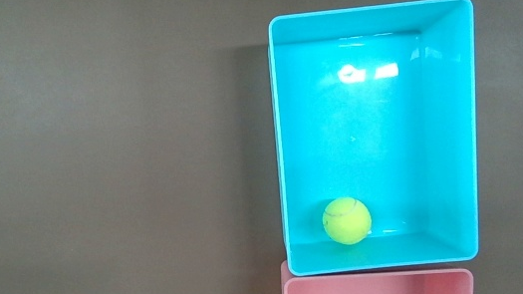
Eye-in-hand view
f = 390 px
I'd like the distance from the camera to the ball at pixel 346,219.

~54.6 centimeters

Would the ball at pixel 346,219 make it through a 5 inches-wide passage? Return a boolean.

true

